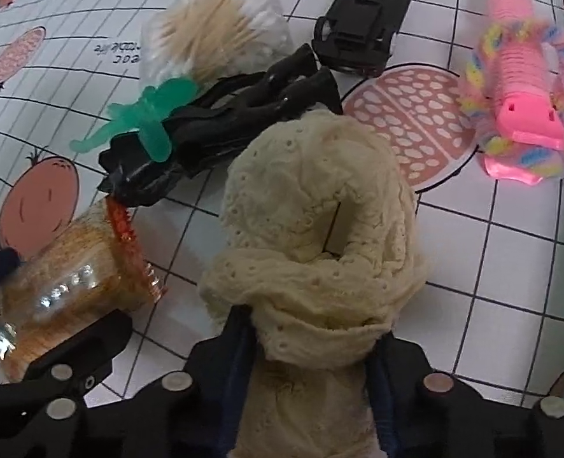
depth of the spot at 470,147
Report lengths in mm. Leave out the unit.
146
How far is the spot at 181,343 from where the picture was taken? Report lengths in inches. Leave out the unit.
5.8
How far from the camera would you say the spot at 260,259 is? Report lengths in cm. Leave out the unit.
10.7
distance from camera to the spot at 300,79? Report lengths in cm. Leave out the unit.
14.7
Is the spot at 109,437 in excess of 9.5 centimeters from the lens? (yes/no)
no
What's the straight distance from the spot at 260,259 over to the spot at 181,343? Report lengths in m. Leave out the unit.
0.064
